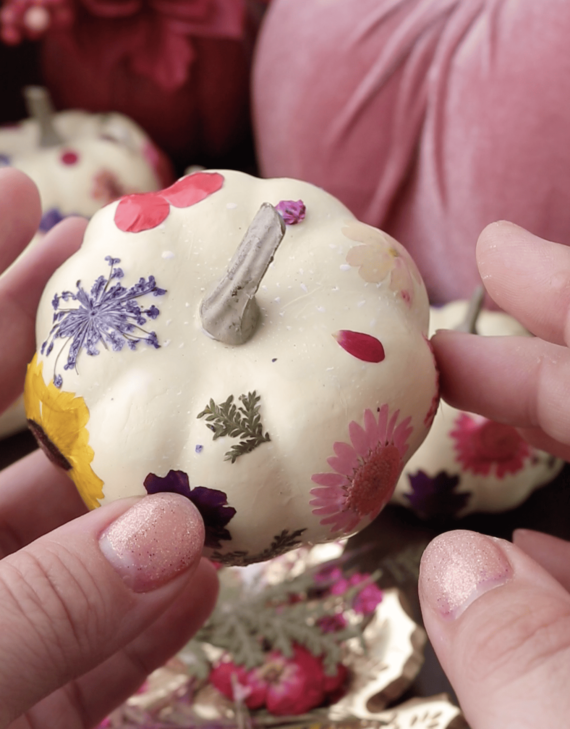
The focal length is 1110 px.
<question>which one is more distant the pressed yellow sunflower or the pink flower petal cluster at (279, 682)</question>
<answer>The pink flower petal cluster is further away.</answer>
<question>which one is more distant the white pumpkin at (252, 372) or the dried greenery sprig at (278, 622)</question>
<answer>The dried greenery sprig is further away.</answer>
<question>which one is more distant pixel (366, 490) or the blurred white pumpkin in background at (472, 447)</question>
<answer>The blurred white pumpkin in background at (472, 447) is further away.</answer>
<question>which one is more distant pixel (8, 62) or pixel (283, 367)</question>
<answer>Pixel (8, 62) is further away.</answer>
